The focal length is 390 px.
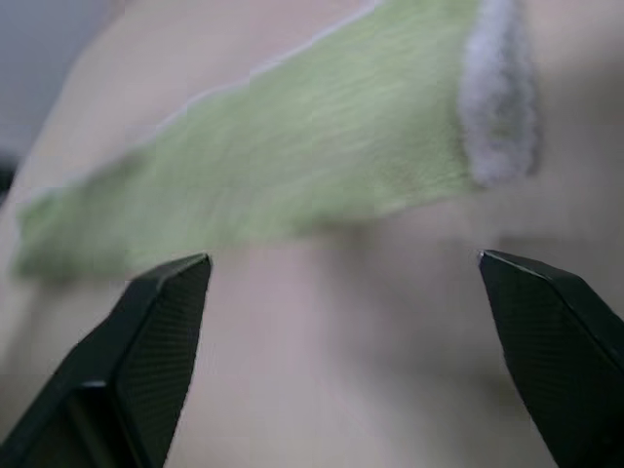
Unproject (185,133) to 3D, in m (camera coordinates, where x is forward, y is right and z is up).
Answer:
(0.257, -0.081, 0.067)

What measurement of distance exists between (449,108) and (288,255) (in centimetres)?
8.0

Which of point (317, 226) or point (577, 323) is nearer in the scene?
point (577, 323)

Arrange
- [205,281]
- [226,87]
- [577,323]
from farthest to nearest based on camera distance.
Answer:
[226,87], [205,281], [577,323]

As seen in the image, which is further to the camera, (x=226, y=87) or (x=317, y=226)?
(x=226, y=87)

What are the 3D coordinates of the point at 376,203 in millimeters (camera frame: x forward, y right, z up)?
(136, 25, 11)

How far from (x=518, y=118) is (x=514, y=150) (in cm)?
1.0

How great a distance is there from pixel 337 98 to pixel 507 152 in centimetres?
8.1

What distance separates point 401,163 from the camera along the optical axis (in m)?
0.133

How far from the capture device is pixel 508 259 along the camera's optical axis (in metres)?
0.085

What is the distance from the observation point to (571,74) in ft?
0.353

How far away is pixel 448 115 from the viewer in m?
0.123

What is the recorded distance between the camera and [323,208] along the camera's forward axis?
0.153 m

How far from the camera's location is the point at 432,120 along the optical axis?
128mm

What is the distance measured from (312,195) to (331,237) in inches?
0.96

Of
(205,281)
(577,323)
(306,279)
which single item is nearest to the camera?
(577,323)

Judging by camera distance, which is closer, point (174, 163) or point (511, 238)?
point (511, 238)

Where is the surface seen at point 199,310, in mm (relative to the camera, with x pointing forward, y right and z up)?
(93, -26, -19)

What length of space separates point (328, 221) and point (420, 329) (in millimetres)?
55

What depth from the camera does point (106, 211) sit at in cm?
29.9

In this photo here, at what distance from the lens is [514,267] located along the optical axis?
82mm

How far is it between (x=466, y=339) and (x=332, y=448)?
5.3 cm

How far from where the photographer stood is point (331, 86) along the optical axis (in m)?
0.175
